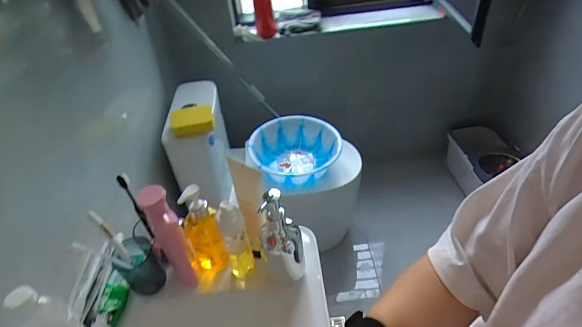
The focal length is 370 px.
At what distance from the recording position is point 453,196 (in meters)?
1.665

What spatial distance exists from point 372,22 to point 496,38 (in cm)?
52.2

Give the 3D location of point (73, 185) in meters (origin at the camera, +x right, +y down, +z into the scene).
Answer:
(-0.587, 0.059, 1.002)

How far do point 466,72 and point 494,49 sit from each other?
0.413 ft

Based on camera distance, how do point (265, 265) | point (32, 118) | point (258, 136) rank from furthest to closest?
point (258, 136) → point (32, 118) → point (265, 265)

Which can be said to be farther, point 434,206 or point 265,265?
point 434,206

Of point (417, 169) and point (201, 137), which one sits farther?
point (417, 169)

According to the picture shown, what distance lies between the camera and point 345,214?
1.543 m

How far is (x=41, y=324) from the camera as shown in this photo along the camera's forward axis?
47.1 cm

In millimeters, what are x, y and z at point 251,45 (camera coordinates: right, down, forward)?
(-144, -424, 1341)

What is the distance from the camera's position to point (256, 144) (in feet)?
4.427

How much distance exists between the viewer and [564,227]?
235 millimetres

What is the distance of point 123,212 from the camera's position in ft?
3.550

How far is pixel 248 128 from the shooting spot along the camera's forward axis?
1.544 metres

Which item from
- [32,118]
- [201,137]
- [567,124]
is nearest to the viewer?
[567,124]

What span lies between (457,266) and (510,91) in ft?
4.728

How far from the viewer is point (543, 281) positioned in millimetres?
254

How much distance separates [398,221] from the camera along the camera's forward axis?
1752 mm

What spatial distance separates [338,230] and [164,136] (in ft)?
2.749

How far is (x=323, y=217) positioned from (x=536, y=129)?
0.974 metres

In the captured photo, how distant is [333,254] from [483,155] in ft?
2.527

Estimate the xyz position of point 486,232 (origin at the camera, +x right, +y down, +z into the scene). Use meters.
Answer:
(0.173, 0.061, 0.331)

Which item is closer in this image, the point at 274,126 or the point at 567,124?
the point at 567,124
